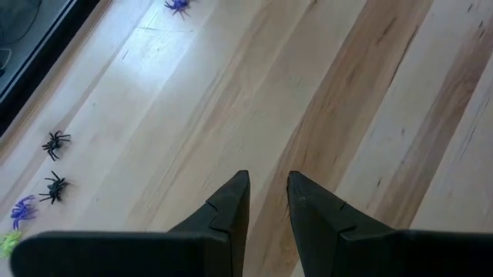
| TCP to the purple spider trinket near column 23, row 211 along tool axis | 4.3 in |
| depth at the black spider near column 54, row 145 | 10.3 in |
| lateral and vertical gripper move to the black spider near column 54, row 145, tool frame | 8.5 in to the left and 1.5 in down |
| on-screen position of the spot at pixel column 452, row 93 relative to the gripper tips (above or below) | above |
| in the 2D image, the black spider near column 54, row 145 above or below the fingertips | above |
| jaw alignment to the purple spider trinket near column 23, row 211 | 9.2 in to the left and 3.7 in down |
